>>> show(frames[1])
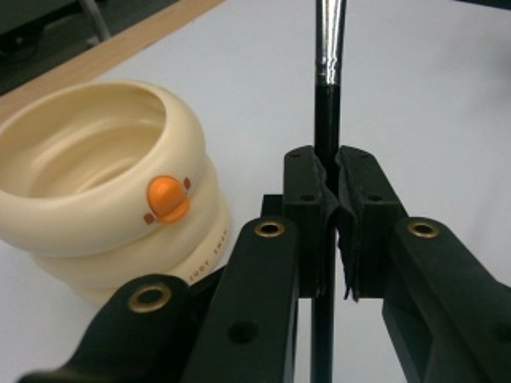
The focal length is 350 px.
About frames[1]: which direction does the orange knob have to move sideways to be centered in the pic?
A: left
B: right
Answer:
B
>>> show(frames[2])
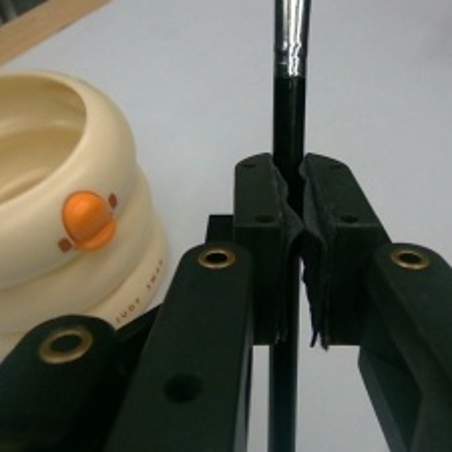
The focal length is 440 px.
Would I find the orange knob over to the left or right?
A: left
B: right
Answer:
A
